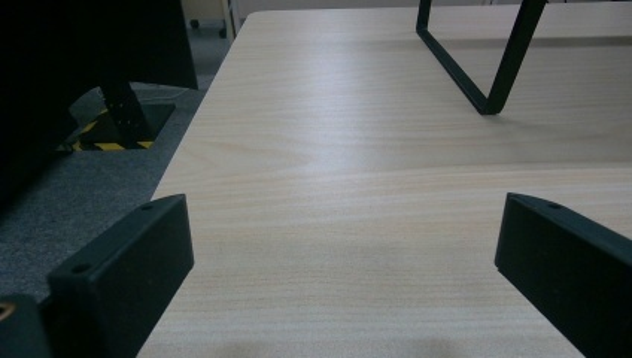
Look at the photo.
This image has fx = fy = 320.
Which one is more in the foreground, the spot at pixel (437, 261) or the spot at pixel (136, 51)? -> The spot at pixel (437, 261).
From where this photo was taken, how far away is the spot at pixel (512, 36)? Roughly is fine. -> About 25 centimeters.
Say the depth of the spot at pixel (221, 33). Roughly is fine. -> About 224 centimeters.
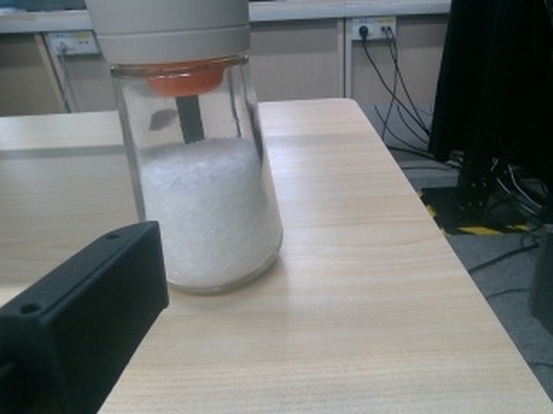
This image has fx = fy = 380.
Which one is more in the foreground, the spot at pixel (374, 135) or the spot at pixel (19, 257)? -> The spot at pixel (19, 257).
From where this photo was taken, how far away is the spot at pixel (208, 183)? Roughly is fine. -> About 17 centimeters.
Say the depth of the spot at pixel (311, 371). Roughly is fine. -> About 15 centimeters.
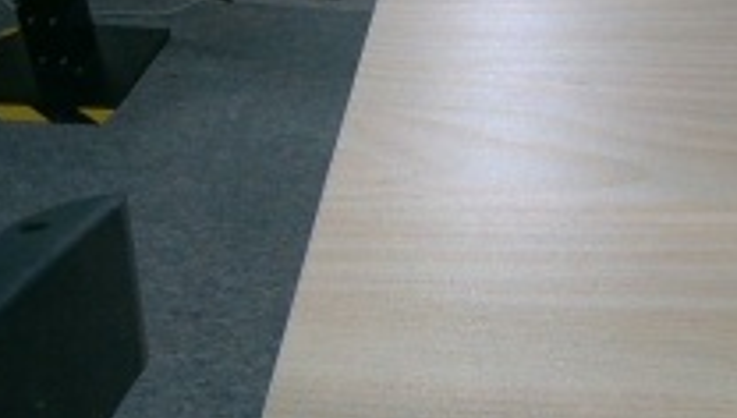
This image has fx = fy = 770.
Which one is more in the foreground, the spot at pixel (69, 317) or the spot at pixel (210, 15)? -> The spot at pixel (69, 317).
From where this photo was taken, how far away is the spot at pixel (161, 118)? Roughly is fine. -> About 134 centimeters.
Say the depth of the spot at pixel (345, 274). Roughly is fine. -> About 20 centimeters.
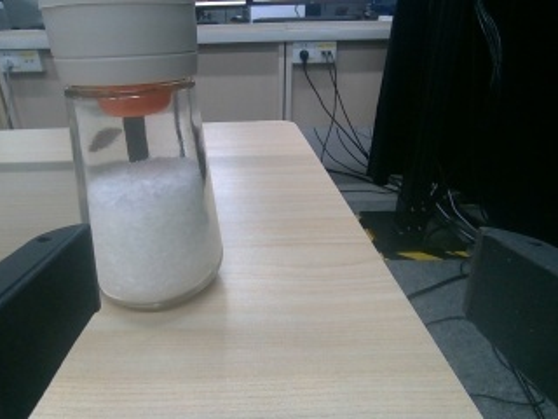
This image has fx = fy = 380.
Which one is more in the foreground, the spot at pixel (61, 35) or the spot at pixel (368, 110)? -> The spot at pixel (61, 35).
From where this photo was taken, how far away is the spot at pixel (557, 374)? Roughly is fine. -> About 8 centimeters.
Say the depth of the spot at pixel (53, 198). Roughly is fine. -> About 32 centimeters.
